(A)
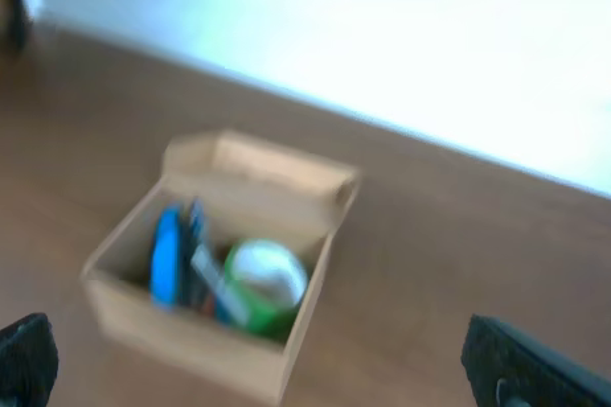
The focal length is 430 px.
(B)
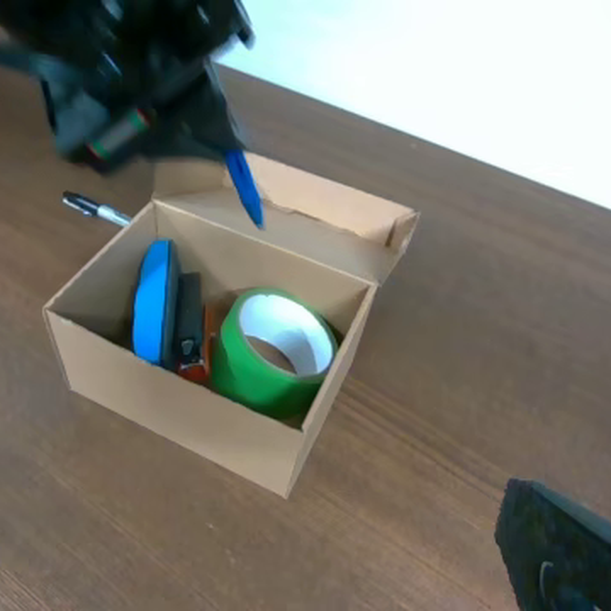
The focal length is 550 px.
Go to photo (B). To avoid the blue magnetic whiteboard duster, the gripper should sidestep right.
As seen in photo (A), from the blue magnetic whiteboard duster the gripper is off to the right.
